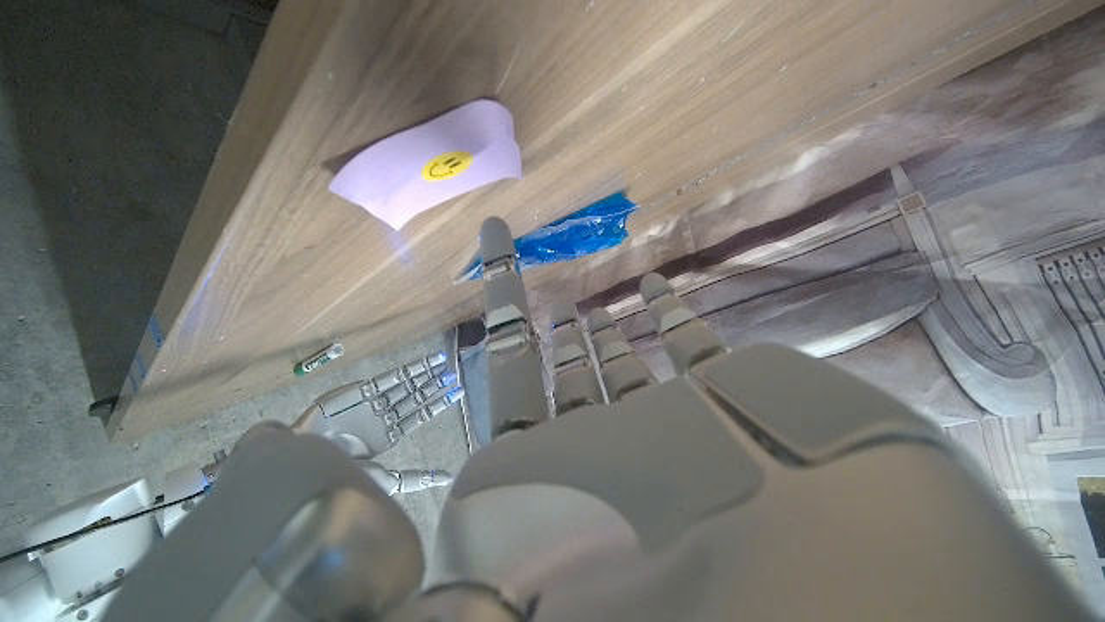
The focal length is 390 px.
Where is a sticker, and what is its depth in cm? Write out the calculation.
Location: (451, 163)
Edge pixels: (423, 177), (471, 153)
Apparent size = √((471 - 423)² + (177 - 153)²) = 54 px
True size ≈ 2.5 cm
Distance from the camera = focal length · true size / apparent size = 390 · 2.5 / 54 = 18.1 cm
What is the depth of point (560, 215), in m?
0.367
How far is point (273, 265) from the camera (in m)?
0.214
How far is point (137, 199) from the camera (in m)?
0.807
